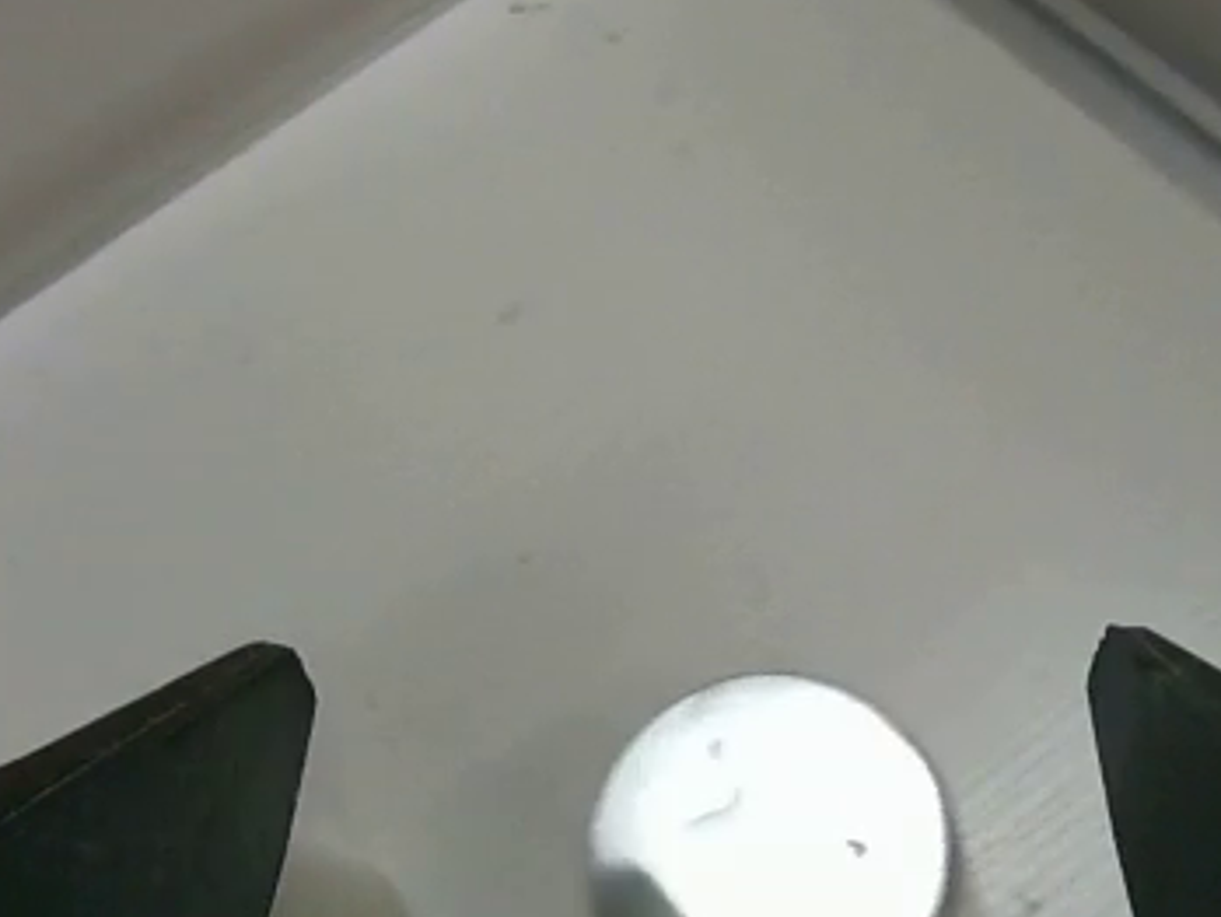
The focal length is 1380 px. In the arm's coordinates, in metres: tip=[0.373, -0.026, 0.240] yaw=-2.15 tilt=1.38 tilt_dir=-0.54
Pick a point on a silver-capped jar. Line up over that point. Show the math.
Silver-capped jar: at (774, 859)
Spot straight below the gripper: (824, 838)
Offset right in the image ≈ -0.008 m
Offset up in the image ≈ -0.003 m
Image right, in the arm's axes = (cos(yaw), sin(yaw)) = (cos(-2.15), sin(-2.15)) = (-0.547, -0.837)
Image up, in the arm's axes = (-sin(yaw), cos(yaw)) = (0.837, -0.547)
Move = offset right × image right + offset up × image up = -0.008 × (-0.547, -0.837) + (-0.003) × (0.837, -0.547) = (0.002, 0.008) m
New position = tip + move = (0.373, -0.026) + (0.002, 0.008) = (0.375, -0.018) m
Distance to move = √(0.002² + 0.008²) = 0.008 m
Already lined up (within 0.02 m)? 0.008 < 0.02, so yes
